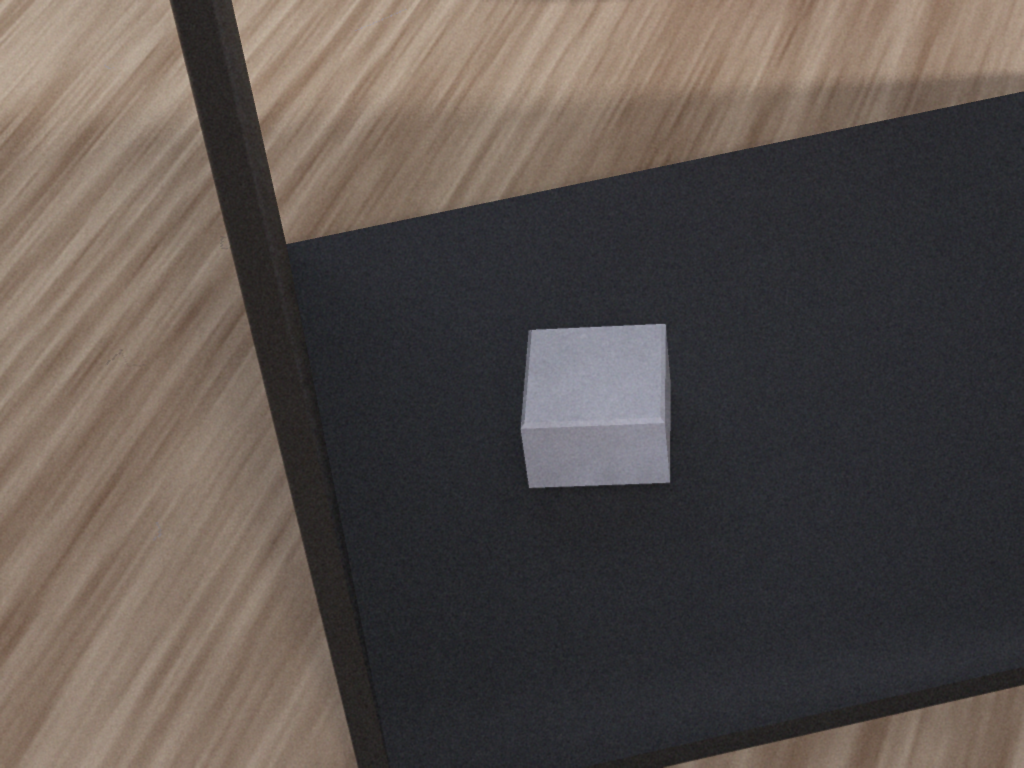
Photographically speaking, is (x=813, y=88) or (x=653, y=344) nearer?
(x=653, y=344)

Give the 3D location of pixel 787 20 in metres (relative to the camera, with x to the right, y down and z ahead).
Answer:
(0.072, -0.094, 0.569)

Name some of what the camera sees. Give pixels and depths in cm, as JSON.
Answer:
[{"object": "block", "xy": [597, 406], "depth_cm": 43.1}]

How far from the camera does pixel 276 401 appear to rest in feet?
1.047

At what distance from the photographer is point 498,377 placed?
0.468m

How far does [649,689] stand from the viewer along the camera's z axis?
1.307 ft

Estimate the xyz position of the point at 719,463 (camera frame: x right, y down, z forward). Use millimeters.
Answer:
(42, 16, 441)

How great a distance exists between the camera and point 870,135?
51.8 centimetres

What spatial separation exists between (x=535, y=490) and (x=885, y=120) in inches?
5.69

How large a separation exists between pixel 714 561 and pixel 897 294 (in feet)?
0.288

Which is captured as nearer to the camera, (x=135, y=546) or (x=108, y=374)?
(x=135, y=546)

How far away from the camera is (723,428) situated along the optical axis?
17.64 inches

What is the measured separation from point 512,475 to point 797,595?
6.6 centimetres

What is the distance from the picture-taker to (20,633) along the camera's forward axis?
0.433 metres

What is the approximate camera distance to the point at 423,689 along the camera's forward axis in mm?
404

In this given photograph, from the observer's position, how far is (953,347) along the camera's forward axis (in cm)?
45.9

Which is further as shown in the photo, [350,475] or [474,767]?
[350,475]

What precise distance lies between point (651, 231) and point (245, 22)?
15.6cm
